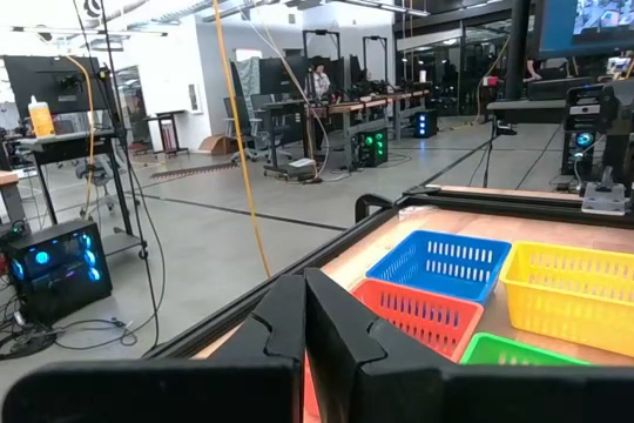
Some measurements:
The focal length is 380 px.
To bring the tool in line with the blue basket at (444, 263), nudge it right.
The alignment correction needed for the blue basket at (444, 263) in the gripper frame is 21.8 centimetres to the right and 16.9 centimetres down.
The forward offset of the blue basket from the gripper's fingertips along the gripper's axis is 34.2 centimetres.
